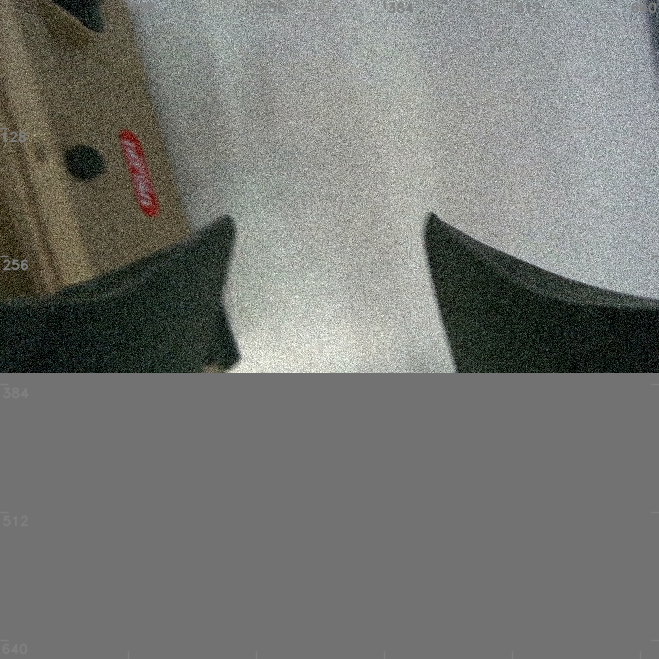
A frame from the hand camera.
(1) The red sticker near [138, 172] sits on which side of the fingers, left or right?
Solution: Left.
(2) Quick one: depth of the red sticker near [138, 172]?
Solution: 28.9 centimetres.
